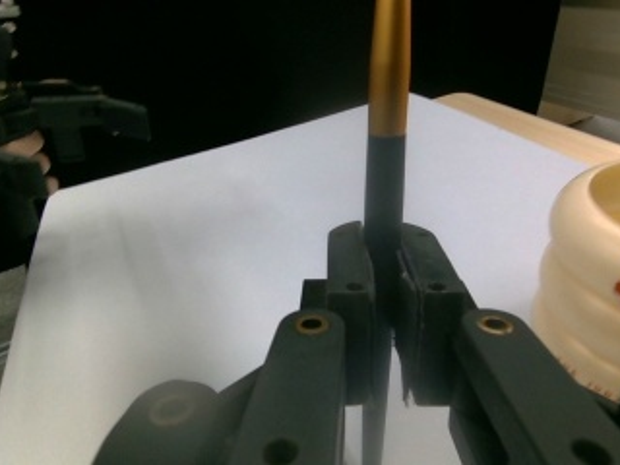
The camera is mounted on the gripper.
Operator: Estimate, in the real 3D scene, the distance from the surface at [551, 78] to the surface at [336, 341]. (Unit: inches) Spell it out.
Robot: Sixty-nine inches.
Operator: The surface at [423, 359] — depth? (Unit: inches) Spell it out.
Robot: Three inches.
Operator: The held brush near [386, 144]: less than 5.3 inches from camera? (yes/no)
Robot: Yes.
Operator: For the surface at [574, 310] and the surface at [522, 293], whose distance to the camera is larger?
Robot: The surface at [522, 293].
Operator: Out of the surface at [336, 341] and the surface at [103, 237], which one is the farther away?
Robot: The surface at [103, 237].
Operator: Is the surface at [551, 78] set back farther from the camera than the surface at [553, 307]? (yes/no)
Robot: Yes.
